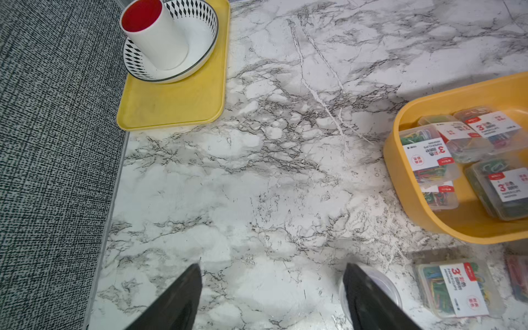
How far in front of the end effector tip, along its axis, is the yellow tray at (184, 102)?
30.8 centimetres

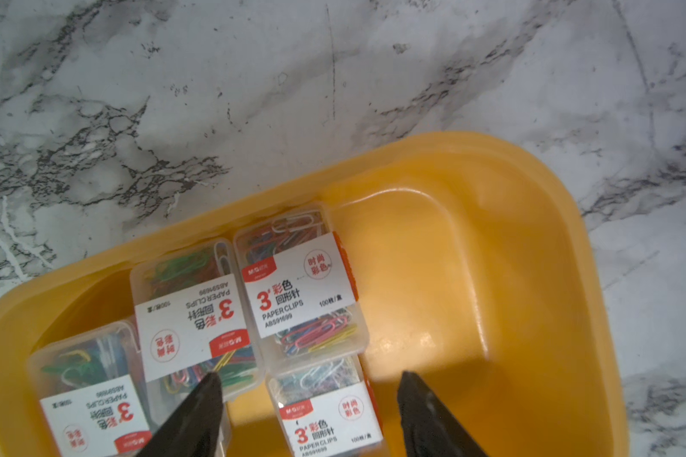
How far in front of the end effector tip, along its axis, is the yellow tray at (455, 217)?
7.1 centimetres

